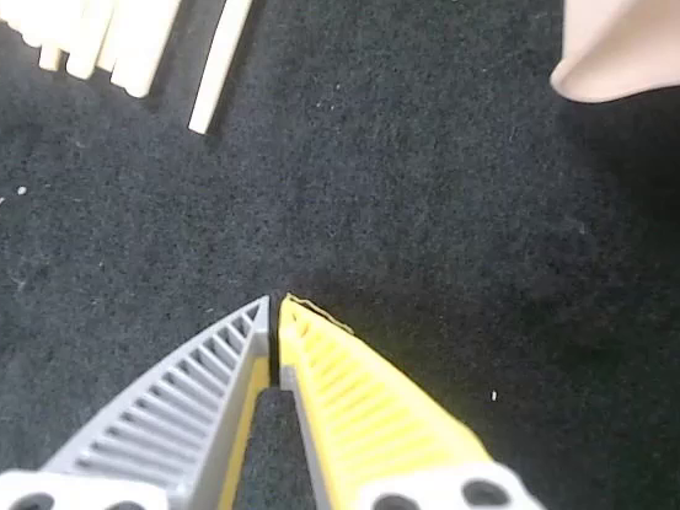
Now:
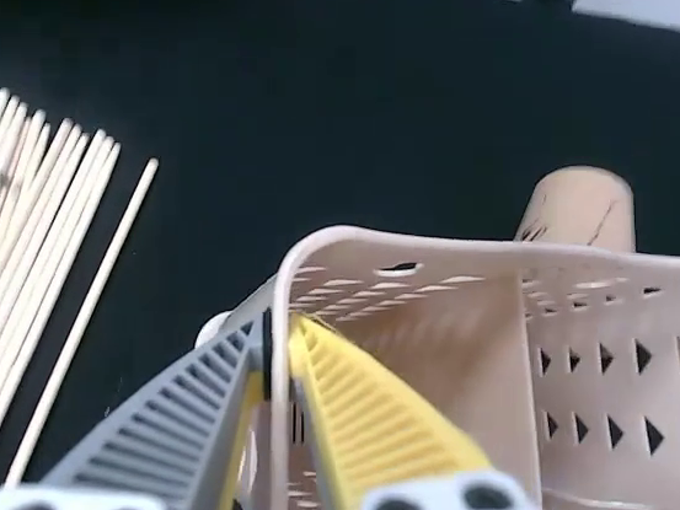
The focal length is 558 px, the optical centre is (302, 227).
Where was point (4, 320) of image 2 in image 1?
out of view
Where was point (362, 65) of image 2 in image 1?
out of view
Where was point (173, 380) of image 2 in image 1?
on the gripper
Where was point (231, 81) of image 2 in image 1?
out of view
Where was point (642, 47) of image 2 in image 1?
out of view
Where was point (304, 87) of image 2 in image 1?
out of view
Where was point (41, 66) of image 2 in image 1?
out of view
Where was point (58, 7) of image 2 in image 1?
out of view
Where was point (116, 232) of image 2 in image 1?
out of view
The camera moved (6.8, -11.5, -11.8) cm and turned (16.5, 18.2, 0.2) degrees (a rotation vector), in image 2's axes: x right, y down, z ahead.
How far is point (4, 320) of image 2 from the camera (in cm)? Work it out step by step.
Same point in image 1: out of view, so can't triangulate
Estimated depth ≈ 27.7 cm
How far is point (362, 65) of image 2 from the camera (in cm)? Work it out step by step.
Same point in image 1: out of view, so can't triangulate
Estimated depth ≈ 38.7 cm
